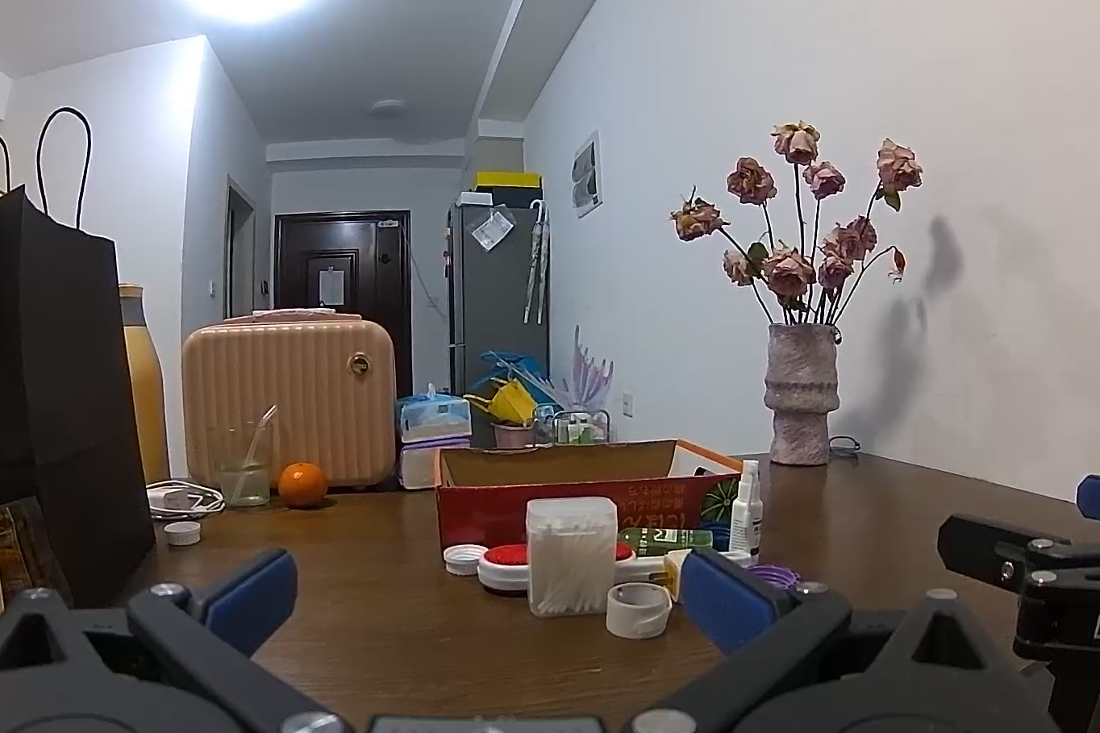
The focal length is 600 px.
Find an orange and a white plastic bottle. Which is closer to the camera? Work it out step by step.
Orange: pixel (303, 487), depth ~ 72.8 cm
White plastic bottle: pixel (747, 509), depth ~ 49.1 cm
Compare the depths: 49.1 < 72.8
Closer to the camera: white plastic bottle
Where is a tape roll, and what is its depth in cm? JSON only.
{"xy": [635, 607], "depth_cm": 38.3}
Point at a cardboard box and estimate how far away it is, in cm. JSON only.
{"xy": [671, 484], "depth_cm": 56.5}
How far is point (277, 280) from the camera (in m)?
4.796
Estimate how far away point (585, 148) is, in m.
2.651
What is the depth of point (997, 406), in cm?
68.8
